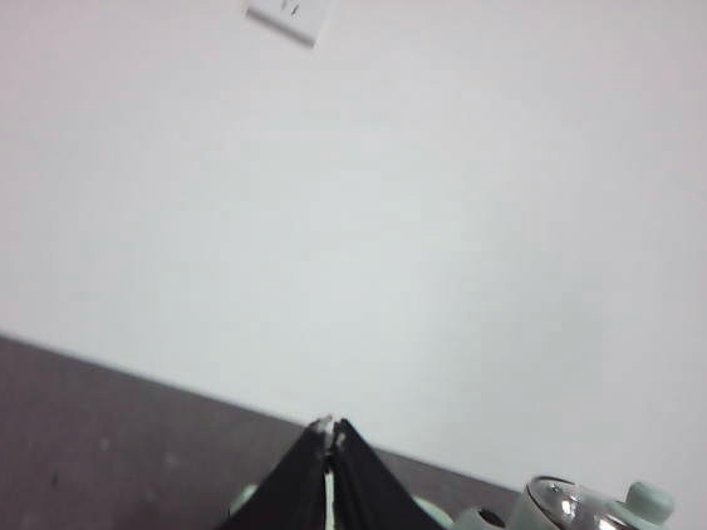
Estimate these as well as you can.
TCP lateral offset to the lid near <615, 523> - Right by 21 cm
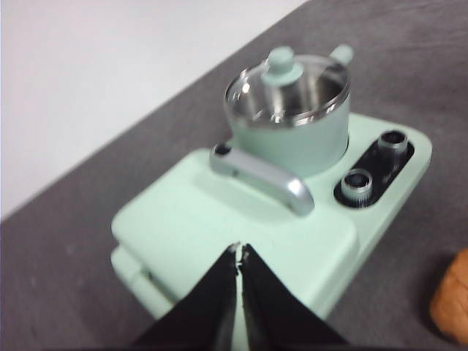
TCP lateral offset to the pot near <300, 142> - Right by 7 cm
